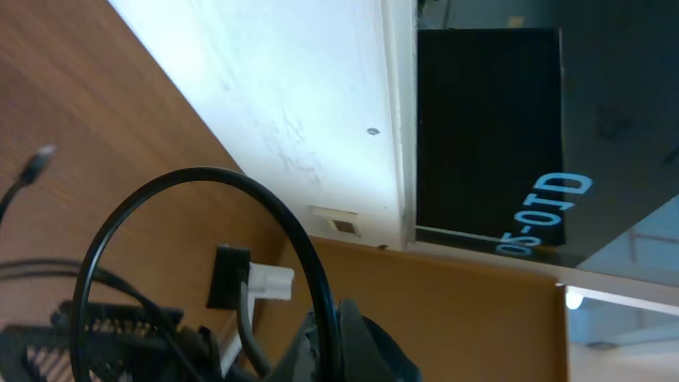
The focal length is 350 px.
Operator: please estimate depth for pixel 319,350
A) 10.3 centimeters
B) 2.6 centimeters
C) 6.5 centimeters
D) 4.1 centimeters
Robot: C)
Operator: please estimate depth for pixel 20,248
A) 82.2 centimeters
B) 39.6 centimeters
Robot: B)
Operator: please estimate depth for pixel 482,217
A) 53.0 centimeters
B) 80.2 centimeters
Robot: B)
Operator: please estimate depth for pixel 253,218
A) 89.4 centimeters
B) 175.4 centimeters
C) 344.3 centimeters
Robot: A)
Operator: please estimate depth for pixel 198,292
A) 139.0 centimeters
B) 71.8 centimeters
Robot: B)
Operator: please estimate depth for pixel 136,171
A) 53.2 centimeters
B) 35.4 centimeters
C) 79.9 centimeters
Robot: A)
